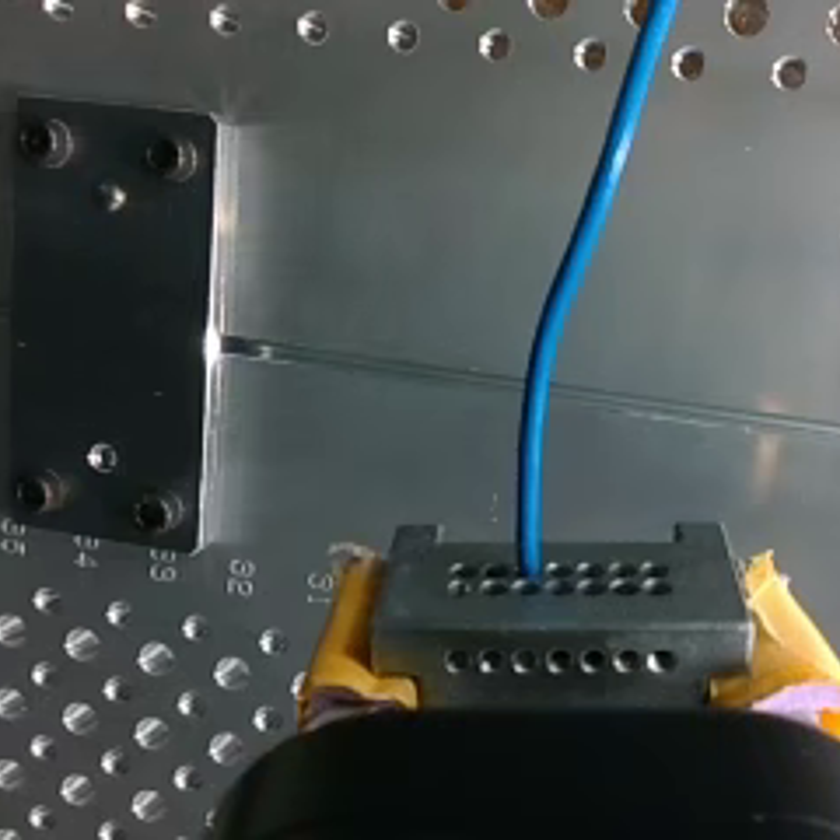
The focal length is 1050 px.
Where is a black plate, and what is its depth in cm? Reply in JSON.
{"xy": [113, 323], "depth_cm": 24.2}
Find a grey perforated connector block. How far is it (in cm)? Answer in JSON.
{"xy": [565, 607], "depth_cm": 11.6}
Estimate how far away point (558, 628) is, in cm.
11.2
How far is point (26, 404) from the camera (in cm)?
25.0
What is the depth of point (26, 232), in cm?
24.2
